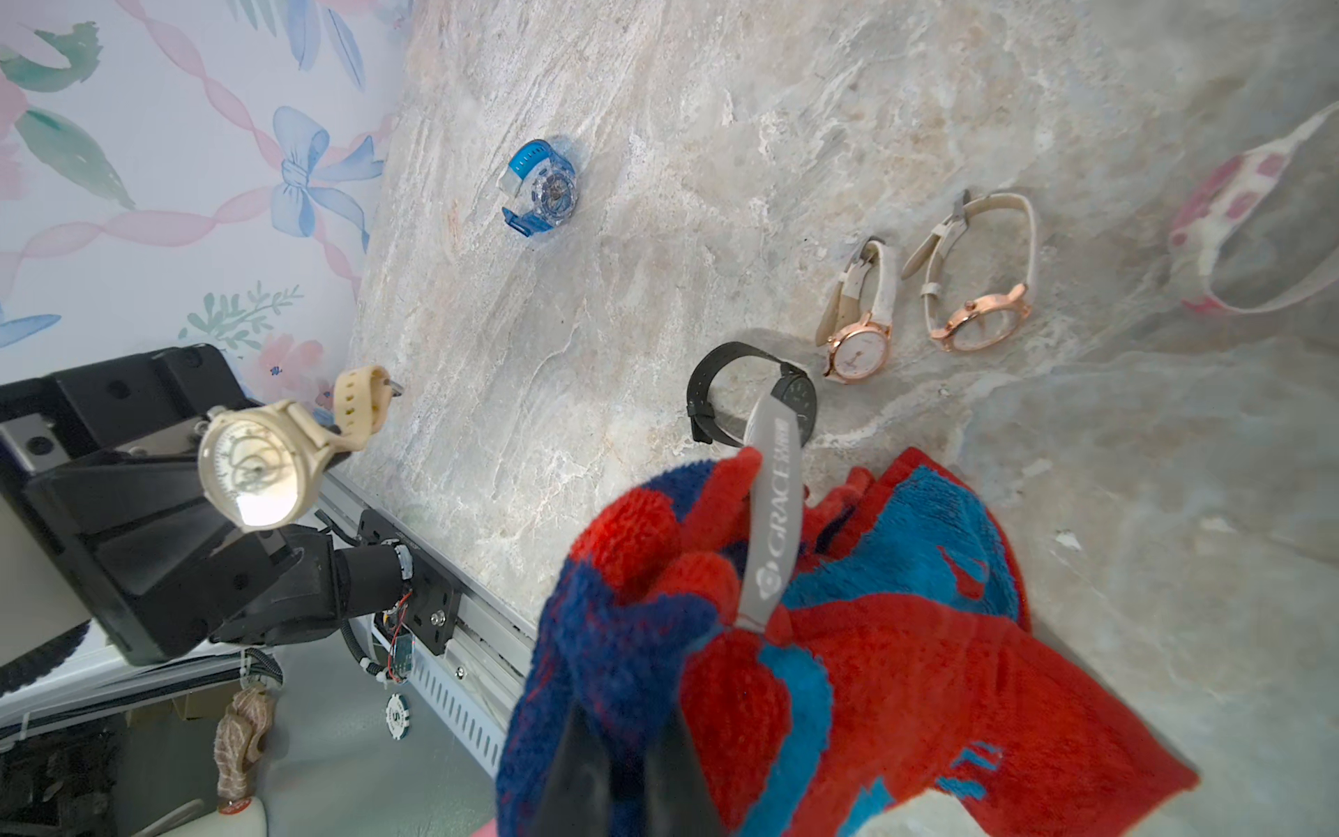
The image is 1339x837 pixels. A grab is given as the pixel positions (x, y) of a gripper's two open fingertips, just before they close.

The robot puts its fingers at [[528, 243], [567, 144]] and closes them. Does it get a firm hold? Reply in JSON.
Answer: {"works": true}

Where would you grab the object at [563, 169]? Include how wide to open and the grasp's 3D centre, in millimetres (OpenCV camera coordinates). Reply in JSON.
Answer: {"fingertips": [[517, 243], [563, 139]], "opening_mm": 90, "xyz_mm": [-87, -183, 409]}

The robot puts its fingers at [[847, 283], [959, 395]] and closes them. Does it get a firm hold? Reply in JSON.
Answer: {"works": false, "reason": "slips"}

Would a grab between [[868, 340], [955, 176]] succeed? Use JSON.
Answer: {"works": false, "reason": "slips"}

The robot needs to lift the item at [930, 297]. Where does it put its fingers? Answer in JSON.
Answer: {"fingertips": [[928, 363], [1026, 183]]}

